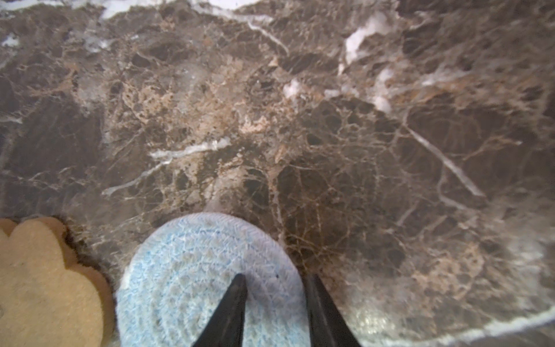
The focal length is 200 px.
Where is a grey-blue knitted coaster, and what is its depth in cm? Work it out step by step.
Position in the image: (188, 262)
Opposite edges: (121, 279), (301, 279)
Apparent span = 301 - 121 = 180 px
True span: about 9.7 cm
Depth = focal length * true span / apparent span = 200 * 9.7 / 180 = 10.8 cm
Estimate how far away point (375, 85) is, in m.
0.094
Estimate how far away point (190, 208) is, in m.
0.107
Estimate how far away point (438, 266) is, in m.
0.091
